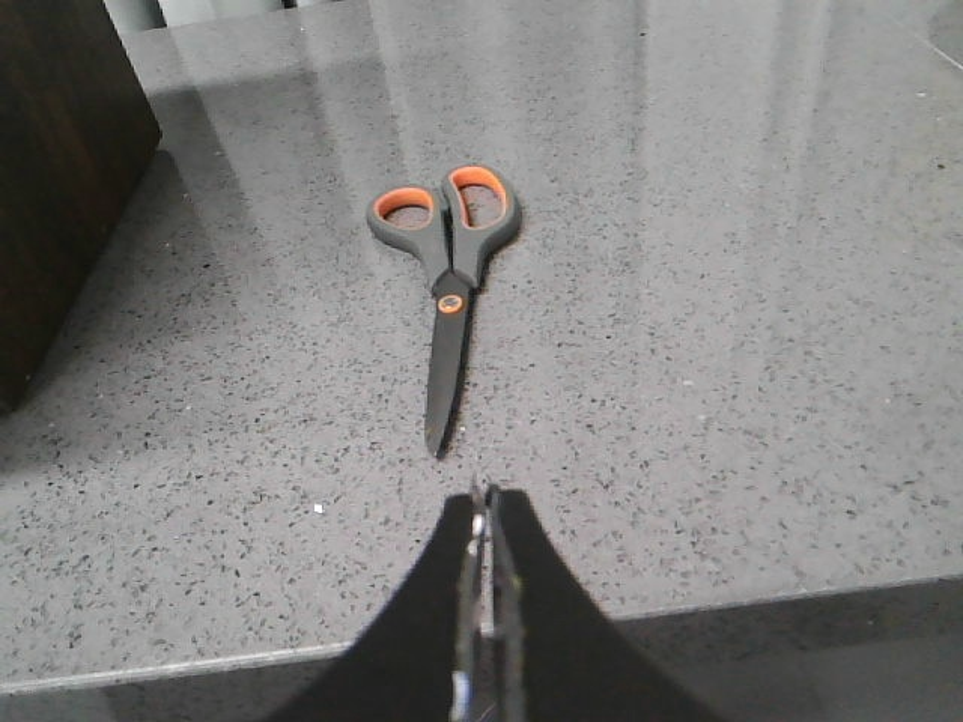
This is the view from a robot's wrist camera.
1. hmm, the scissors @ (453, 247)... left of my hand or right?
I'm going with left.
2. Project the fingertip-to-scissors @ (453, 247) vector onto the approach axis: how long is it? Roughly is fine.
25 cm in the pointing direction.
